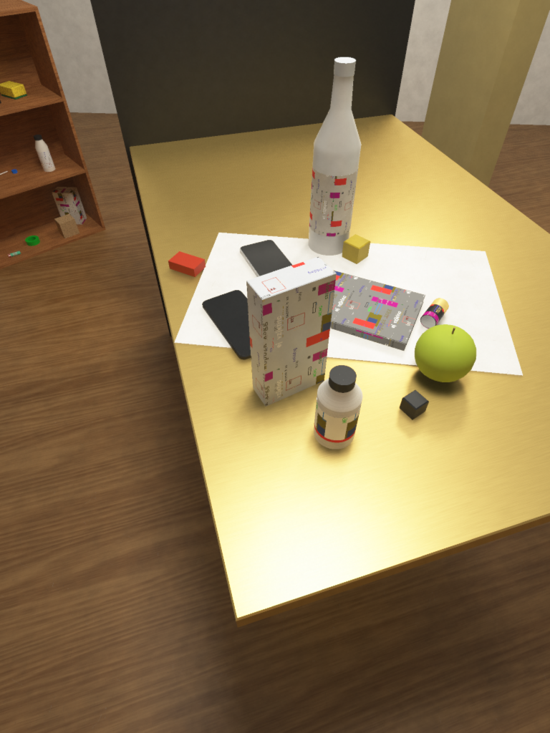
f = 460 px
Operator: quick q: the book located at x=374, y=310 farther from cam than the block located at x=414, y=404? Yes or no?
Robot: yes
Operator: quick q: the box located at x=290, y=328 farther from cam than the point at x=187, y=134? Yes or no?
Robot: no
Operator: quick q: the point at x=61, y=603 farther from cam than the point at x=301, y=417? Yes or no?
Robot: yes
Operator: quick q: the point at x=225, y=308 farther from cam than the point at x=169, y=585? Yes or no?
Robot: no
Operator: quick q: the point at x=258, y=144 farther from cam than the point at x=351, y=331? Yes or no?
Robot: yes
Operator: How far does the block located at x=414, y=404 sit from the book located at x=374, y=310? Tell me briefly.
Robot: It's about 0.194 metres.
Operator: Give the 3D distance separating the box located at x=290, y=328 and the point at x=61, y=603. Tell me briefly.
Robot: It comes to 0.961 metres.
